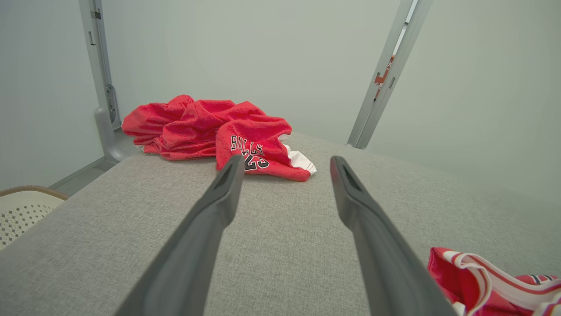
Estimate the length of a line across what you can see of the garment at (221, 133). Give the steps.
Actual size ≈ 25.2 cm
Opposite edges: (123, 120), (281, 142)
Apparent size = √((281 - 123)² + (142 - 120)²) = 160 px
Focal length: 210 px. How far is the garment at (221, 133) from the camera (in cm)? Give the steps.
Depth = focal length · actual size / apparent size = 210 · 25.2 / 160 = 33.1 cm
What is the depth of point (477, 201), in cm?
37.5
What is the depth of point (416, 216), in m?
0.306
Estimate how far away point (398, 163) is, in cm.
45.6
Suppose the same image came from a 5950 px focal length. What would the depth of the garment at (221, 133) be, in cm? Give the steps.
Depth = focal length · actual size / apparent size = 5950 · 25.2 / 160 = 937.1 cm
